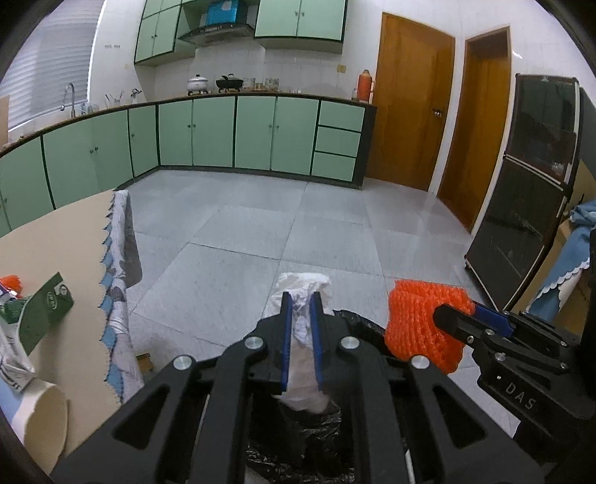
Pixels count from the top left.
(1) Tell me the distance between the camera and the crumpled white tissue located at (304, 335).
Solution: around 10.5cm
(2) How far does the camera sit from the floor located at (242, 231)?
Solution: around 120.7cm
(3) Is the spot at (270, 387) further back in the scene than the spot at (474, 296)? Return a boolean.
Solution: false
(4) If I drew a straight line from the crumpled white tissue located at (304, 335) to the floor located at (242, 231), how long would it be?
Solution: around 115.2cm
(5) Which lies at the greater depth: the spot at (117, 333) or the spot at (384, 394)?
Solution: the spot at (117, 333)
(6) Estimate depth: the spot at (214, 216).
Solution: around 131.7cm
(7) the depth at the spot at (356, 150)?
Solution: around 180.0cm
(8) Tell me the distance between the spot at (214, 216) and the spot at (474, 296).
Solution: around 154.9cm
